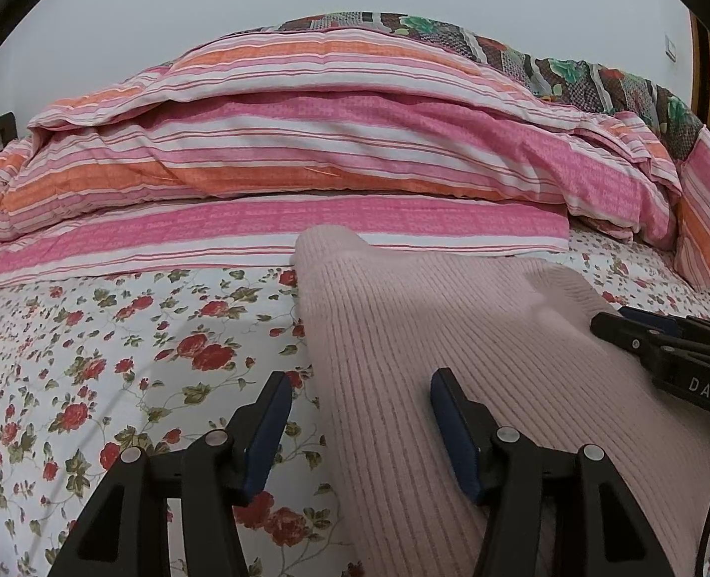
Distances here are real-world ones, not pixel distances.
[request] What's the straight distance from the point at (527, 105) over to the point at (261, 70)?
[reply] 0.291 m
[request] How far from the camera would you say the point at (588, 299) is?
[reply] 0.168 m
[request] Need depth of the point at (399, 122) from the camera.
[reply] 0.263 m
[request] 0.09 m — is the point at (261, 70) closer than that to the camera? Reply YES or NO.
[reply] NO
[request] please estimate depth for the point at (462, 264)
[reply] 0.199 m
